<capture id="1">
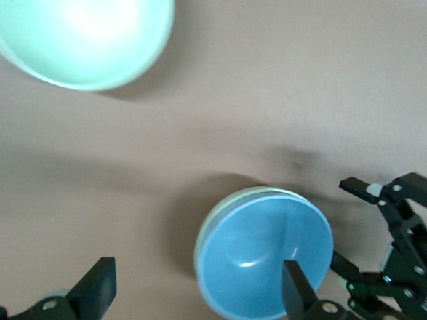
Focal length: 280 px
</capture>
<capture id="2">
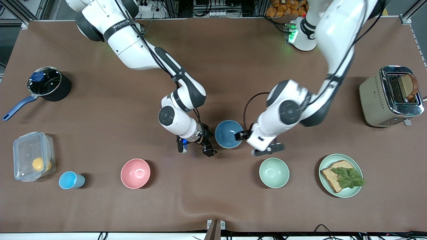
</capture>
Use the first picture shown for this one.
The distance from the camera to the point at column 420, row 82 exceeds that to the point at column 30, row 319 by 8.6 inches.
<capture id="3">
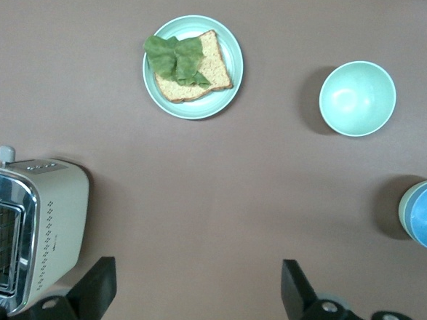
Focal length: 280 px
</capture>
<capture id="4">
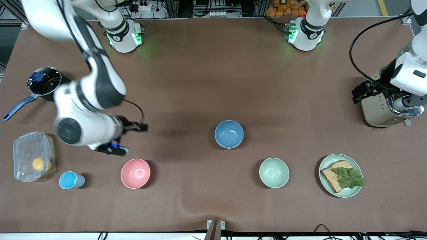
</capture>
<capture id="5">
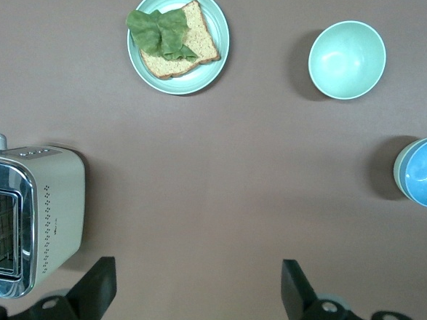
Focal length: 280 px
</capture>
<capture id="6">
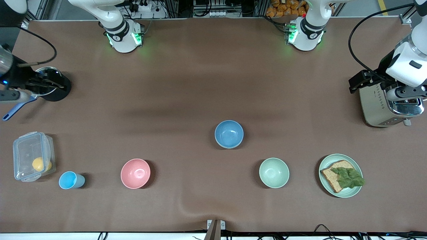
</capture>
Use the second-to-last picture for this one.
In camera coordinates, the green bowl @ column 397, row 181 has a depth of 21.1 inches.
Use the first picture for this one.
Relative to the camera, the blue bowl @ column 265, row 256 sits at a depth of 12.4 inches.
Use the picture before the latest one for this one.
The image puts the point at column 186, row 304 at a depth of 25.8 inches.
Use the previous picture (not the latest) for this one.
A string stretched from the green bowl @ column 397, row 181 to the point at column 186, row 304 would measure 20.9 inches.
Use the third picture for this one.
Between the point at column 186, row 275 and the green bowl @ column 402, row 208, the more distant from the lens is the point at column 186, row 275.
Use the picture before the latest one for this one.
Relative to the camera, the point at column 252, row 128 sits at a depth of 23.1 inches.
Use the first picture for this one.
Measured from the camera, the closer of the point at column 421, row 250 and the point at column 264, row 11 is the point at column 421, row 250.
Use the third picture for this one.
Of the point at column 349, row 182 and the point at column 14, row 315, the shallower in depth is the point at column 14, row 315.
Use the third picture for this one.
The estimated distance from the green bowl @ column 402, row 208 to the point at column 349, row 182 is 4.2 inches.
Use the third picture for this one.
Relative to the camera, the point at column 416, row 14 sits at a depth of 21.1 inches.
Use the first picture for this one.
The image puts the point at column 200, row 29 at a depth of 10.6 inches.
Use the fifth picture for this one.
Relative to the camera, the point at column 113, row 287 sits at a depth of 5.8 inches.
